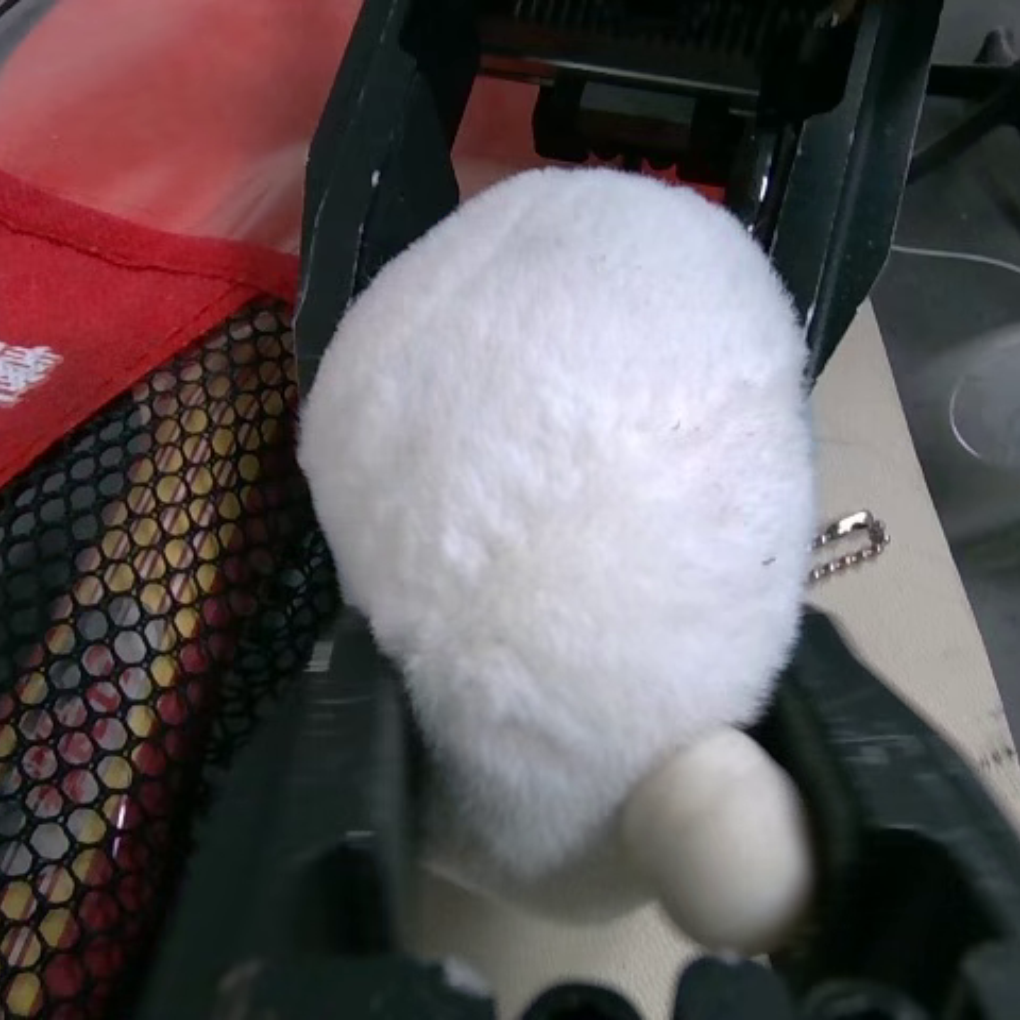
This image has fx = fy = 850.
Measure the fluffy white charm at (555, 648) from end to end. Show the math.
Physical size ≈ 6.5 cm
Endpoints: (554, 907), (558, 172)
Apparent size = √((558 - 554)² + (907 - 172)²) = 735 px
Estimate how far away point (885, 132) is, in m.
0.096
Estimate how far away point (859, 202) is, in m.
0.093
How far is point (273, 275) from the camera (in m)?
0.136
